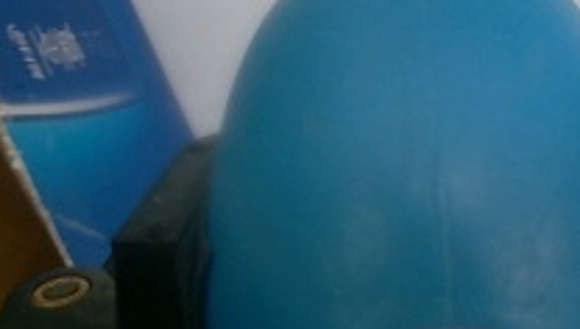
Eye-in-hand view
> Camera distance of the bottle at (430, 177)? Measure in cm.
I'd say 6.9 centimeters.
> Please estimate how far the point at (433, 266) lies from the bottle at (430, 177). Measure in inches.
Approximately 0.4 inches.
